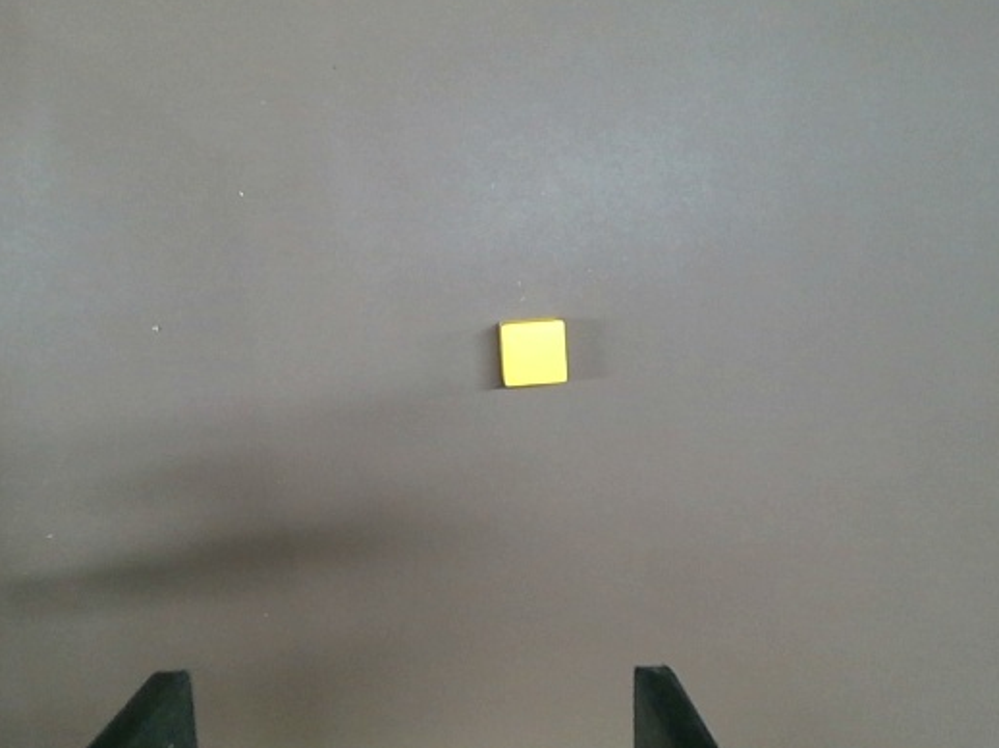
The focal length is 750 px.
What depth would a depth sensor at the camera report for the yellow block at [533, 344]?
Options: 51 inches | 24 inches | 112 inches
24 inches
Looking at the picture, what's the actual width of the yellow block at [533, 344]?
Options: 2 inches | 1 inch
2 inches
